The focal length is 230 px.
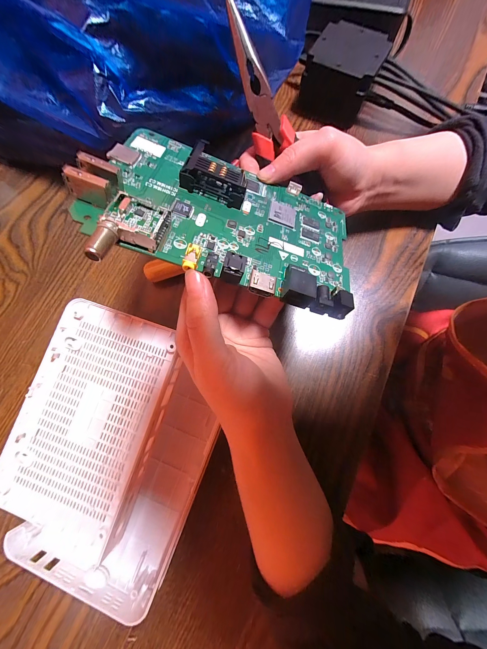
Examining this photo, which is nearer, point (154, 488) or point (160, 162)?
point (160, 162)

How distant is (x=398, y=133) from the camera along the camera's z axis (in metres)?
0.287

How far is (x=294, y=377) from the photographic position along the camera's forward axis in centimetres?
22.3

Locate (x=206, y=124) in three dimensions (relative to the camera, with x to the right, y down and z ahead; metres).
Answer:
(-0.040, -0.214, 0.251)

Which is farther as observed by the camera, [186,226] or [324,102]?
[324,102]

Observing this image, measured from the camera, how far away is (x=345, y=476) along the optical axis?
203 millimetres

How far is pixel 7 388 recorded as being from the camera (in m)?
0.224

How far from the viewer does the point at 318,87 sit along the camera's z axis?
26.9cm

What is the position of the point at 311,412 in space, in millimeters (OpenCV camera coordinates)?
(62, 81, 214)

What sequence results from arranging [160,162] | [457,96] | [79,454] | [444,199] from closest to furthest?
[160,162] → [79,454] → [444,199] → [457,96]

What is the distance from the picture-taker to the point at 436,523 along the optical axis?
280 millimetres

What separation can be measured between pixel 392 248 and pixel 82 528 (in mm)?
378

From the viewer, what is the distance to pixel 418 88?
252 millimetres

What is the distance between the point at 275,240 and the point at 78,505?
0.251 metres

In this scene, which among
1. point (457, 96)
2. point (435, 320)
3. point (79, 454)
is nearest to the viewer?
point (79, 454)

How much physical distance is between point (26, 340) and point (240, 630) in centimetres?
30.9

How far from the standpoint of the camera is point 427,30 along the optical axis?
12.42 inches

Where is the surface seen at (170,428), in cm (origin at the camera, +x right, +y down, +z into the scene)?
(-6.5, 9.3, 21.1)

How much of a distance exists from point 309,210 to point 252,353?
118 mm

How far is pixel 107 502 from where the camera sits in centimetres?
18.5

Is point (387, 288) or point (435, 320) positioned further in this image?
point (435, 320)

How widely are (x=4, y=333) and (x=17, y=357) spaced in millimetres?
31

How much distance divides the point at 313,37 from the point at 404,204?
24.1 centimetres
